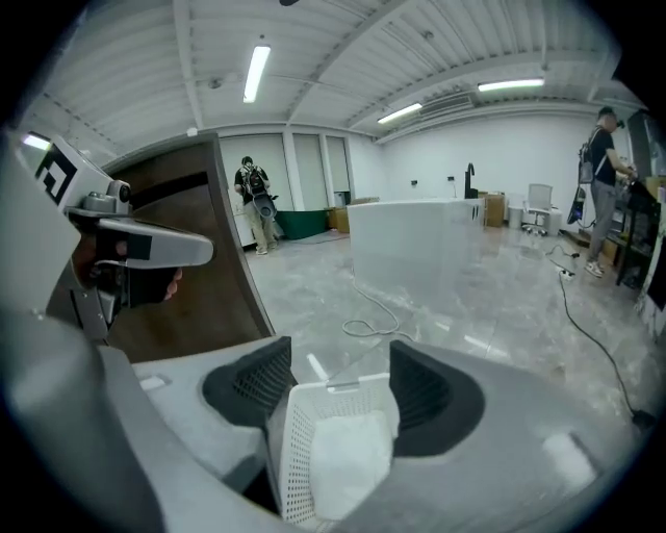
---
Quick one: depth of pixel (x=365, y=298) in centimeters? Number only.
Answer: 101.4
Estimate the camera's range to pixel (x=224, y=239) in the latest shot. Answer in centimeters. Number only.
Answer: 24.4
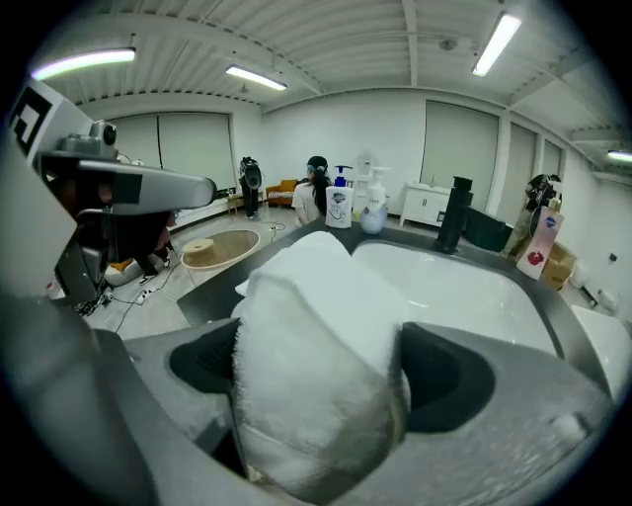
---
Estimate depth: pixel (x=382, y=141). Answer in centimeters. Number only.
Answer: 255.8
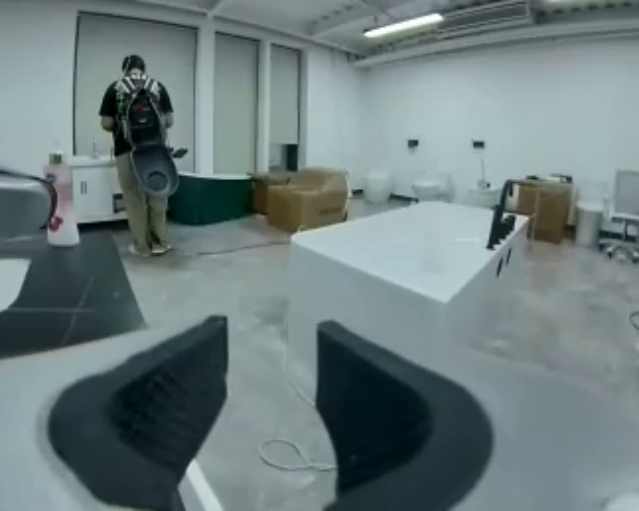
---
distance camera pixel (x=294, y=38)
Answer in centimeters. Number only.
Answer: 396.6
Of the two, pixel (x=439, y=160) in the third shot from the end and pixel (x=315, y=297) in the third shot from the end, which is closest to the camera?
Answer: pixel (x=315, y=297) in the third shot from the end
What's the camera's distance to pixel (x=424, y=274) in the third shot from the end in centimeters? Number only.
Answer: 77.5
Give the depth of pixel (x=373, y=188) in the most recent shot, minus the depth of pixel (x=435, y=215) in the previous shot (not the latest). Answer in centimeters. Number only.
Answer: 287.7
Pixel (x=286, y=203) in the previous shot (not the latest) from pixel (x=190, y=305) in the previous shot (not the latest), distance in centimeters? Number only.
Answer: 384.0
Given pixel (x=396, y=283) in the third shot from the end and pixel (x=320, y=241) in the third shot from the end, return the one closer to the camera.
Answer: pixel (x=396, y=283) in the third shot from the end
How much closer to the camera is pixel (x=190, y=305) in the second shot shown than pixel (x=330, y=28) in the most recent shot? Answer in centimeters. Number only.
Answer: 341.6
